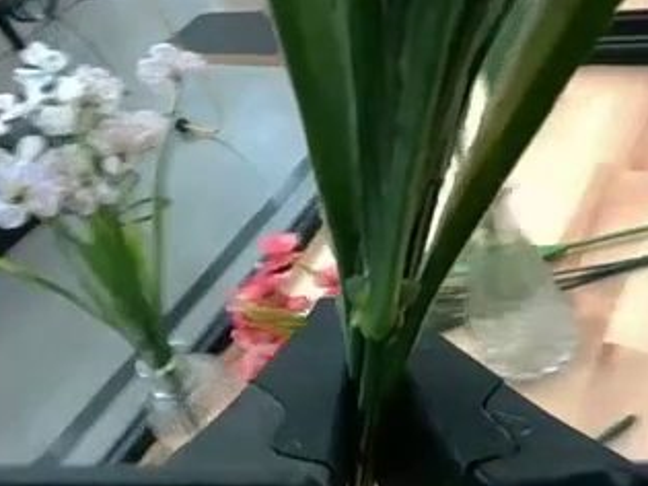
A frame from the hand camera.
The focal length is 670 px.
- sensor-to-point at (258, 272) distance: 51.0 centimetres.
- sensor-to-point at (622, 427) distance: 40.4 centimetres.
- sensor-to-point at (108, 355) distance: 196.7 centimetres.
- sensor-to-point at (192, 99) distance: 303.6 centimetres.
